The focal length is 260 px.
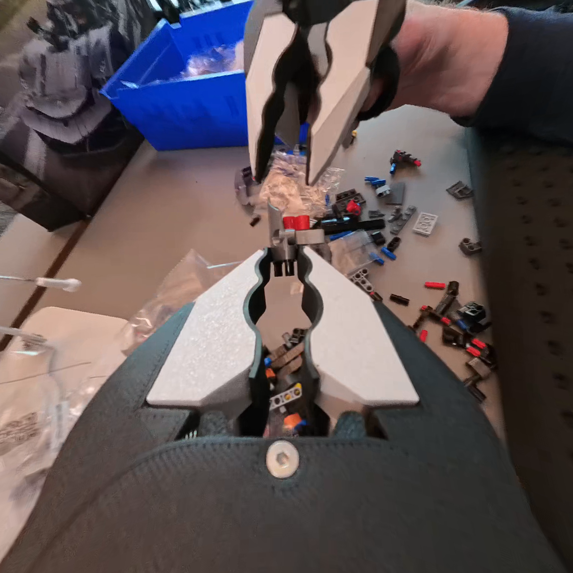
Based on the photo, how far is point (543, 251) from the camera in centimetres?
20.6

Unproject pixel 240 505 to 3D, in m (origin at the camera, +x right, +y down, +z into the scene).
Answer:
(-0.008, 0.036, 0.045)

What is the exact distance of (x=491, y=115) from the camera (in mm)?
229

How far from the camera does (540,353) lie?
0.18 meters

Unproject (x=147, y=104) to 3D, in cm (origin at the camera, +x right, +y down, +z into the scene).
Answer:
(-19.2, -25.2, 35.0)

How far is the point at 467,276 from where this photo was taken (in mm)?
234

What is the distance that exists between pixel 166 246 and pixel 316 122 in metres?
0.26

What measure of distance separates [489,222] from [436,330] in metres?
0.11

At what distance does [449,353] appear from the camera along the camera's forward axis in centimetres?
21.1

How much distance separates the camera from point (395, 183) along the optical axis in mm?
292

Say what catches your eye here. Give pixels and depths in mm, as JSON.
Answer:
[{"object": "table", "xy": [175, 201], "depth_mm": 368}, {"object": "small grey Lego assembly", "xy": [289, 236], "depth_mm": 136}, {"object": "dark perforated mat", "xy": [530, 269], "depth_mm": 202}]

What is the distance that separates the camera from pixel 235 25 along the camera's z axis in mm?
406

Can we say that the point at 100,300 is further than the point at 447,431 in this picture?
Yes

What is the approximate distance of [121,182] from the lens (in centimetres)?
42.1

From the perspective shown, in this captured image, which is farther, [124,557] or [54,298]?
[54,298]

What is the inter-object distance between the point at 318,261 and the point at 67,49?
0.49 metres

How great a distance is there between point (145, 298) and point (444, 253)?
0.32m

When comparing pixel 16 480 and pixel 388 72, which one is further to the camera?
pixel 16 480
